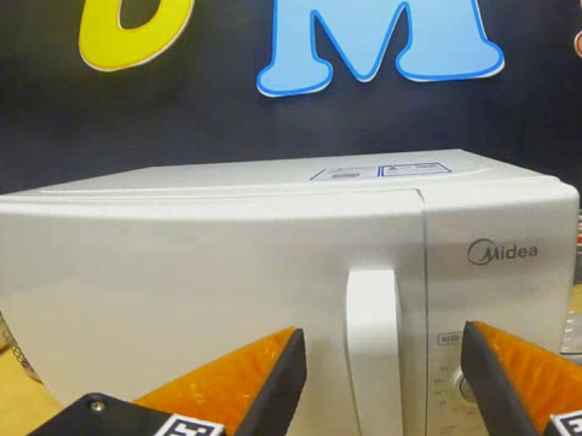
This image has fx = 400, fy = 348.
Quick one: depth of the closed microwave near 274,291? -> About 17.0 cm
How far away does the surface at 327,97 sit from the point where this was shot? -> About 50.7 cm
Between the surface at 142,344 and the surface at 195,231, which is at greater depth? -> The surface at 142,344
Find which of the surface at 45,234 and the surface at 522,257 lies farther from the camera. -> The surface at 45,234
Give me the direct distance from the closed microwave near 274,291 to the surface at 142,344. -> About 9.3 cm
